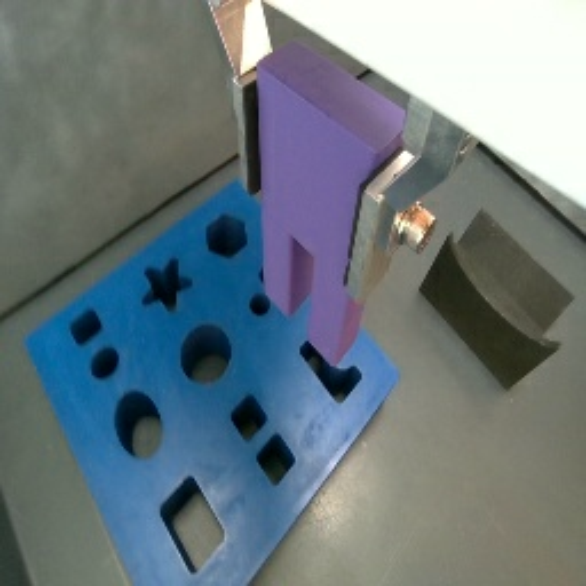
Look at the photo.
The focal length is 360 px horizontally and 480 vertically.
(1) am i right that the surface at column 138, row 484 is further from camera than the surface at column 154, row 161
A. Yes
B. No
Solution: B
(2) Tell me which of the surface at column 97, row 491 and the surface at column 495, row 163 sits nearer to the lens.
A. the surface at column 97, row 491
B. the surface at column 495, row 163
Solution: A
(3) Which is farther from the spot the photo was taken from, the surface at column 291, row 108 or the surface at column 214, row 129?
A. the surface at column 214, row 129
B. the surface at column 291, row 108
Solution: A
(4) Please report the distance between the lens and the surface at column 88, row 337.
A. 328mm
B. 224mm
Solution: A
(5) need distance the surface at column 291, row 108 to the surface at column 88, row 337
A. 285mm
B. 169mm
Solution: A
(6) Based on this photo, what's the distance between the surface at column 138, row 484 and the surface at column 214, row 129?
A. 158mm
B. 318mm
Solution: B
